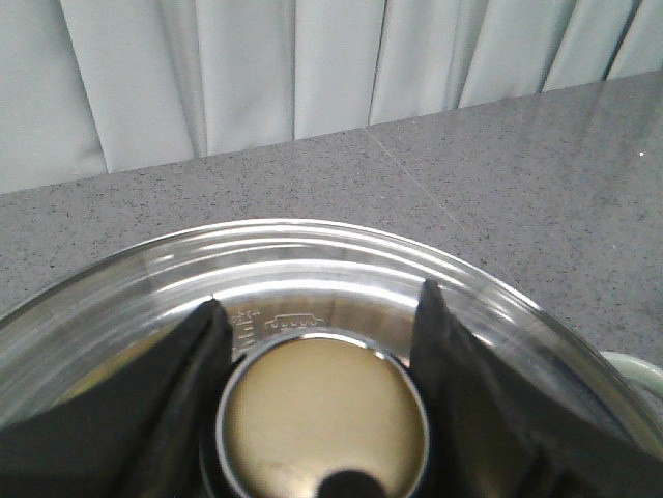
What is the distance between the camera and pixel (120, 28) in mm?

404

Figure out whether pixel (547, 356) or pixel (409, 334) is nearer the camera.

pixel (547, 356)

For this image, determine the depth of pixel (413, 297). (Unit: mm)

206

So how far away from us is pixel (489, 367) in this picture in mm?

90

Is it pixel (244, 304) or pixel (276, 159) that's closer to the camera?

pixel (244, 304)

